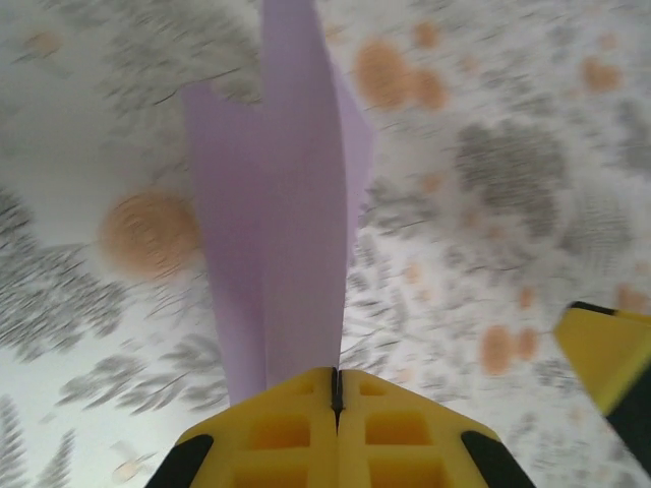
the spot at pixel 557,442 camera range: 34.9 centimeters
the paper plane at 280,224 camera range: 21.6 centimeters
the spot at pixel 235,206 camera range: 20.3 centimeters
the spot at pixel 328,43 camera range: 23.5 centimeters
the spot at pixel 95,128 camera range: 17.1 centimeters
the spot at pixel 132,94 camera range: 17.9 centimeters
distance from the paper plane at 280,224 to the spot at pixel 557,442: 32.5 centimeters
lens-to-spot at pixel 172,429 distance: 18.3 centimeters
